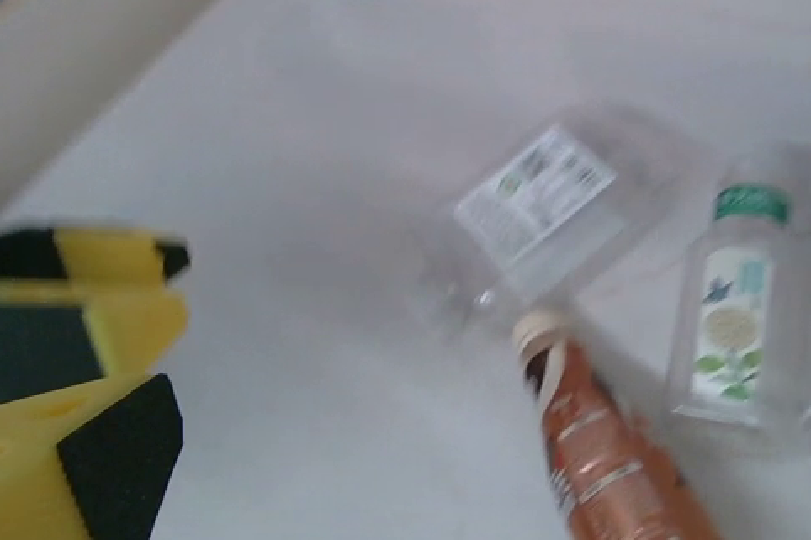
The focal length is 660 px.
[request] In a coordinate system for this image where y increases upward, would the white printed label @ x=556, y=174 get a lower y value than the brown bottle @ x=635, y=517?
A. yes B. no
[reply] B
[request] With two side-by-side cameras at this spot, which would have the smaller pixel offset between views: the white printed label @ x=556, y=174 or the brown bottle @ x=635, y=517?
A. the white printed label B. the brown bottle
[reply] A
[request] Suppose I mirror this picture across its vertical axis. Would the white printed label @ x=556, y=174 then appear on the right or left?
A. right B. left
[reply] B
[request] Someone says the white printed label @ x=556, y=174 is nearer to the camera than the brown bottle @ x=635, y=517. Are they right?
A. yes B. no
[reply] B
